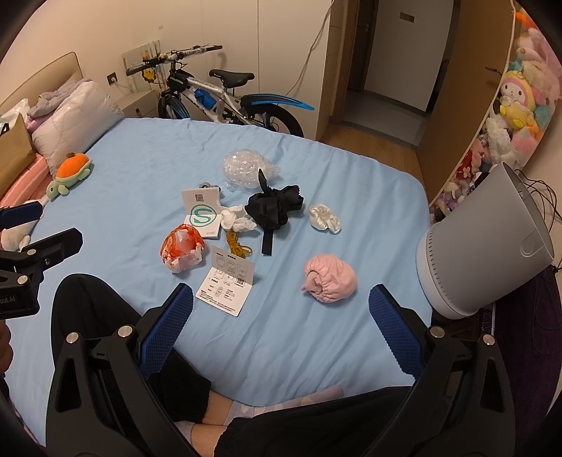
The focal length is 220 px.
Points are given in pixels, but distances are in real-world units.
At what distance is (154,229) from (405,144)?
2.003 m

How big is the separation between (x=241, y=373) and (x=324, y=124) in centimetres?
164.8

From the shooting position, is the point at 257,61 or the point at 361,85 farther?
the point at 361,85

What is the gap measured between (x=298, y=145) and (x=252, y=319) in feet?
1.697

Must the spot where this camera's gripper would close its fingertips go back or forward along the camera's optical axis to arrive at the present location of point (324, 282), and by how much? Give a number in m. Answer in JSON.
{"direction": "forward", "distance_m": 0.201}

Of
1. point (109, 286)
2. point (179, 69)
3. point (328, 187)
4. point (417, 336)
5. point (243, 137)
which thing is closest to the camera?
point (417, 336)

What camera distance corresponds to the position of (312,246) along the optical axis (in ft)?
1.432

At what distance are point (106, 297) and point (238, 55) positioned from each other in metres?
1.371

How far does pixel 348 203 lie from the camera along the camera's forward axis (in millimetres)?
506

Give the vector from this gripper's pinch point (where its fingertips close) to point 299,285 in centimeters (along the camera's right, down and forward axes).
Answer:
(3.3, 7.5, 25.9)

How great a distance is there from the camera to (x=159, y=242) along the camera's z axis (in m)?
0.427

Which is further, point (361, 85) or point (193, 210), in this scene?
point (361, 85)

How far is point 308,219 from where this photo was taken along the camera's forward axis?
475mm

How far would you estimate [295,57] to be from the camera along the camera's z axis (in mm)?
921

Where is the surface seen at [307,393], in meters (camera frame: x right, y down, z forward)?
(0.045, 0.283, 0.280)

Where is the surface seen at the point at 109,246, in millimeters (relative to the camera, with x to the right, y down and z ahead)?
(-429, 52, 413)

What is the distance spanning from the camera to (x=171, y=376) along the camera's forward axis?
9.06 inches

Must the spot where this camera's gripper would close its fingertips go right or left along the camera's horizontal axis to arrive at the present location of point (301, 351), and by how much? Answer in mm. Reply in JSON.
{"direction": "right", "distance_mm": 35}

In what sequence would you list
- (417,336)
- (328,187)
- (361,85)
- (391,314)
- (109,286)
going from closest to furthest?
(417,336), (391,314), (109,286), (328,187), (361,85)

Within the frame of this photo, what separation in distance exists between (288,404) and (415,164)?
179.3 cm

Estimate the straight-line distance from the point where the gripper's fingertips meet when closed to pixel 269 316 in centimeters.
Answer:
25.8

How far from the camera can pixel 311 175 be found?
0.561 meters

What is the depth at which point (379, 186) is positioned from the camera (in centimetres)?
54.5

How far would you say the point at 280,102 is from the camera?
36.04 inches

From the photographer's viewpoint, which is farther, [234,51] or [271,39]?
[234,51]

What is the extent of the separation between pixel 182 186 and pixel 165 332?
1.714 feet

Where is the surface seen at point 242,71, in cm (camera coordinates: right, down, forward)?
(-24.1, -96.4, 108.4)
